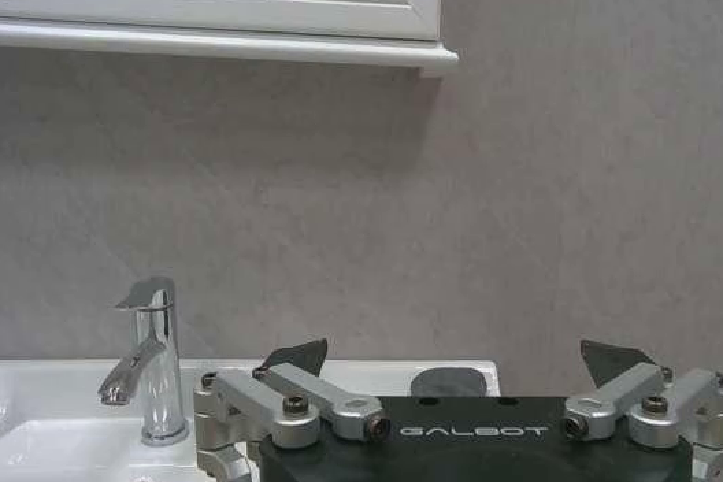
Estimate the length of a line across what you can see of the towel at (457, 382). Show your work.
Real size ≈ 9.0 cm
Opposite edges: (411, 382), (486, 382)
Size in pixels = 486 − 411 = 75 px
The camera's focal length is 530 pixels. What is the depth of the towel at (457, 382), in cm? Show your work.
Distance = focal length × real size / size in pixels = 530 × 9.0 / 75 = 63.6 cm
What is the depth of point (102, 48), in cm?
50.4
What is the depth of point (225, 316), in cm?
66.2
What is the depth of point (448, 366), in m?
0.685
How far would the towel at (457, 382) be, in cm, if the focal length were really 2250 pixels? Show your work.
Distance = focal length × real size / size in pixels = 2250 × 9.0 / 75 = 270.0 cm
